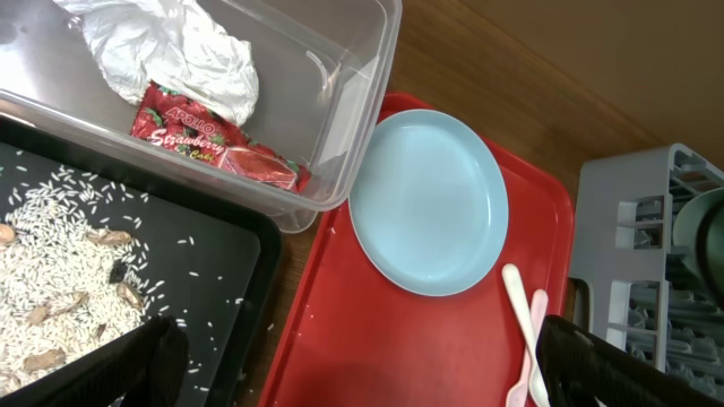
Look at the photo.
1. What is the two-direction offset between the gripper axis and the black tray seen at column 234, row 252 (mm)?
Move 104 millimeters left and 95 millimeters down.
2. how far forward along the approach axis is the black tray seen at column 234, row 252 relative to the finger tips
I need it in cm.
18.1 centimeters from the fingertips.
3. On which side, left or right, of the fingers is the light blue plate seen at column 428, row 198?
Going by the photo, right.
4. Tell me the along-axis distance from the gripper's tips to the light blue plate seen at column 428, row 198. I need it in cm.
Looks like 27.4 centimeters.
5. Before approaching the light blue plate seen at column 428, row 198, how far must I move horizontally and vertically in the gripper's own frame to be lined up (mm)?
Shift 67 millimeters right and 89 millimeters down.
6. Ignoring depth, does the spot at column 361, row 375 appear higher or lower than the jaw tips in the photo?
The spot at column 361, row 375 is lower in the photo.
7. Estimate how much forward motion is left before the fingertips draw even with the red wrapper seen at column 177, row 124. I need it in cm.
About 20.1 centimeters along the axis.
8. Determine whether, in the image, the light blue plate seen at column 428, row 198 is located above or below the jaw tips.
In the image, the light blue plate seen at column 428, row 198 is above the jaw tips.
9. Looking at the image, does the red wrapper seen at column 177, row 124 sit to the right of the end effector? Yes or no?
no
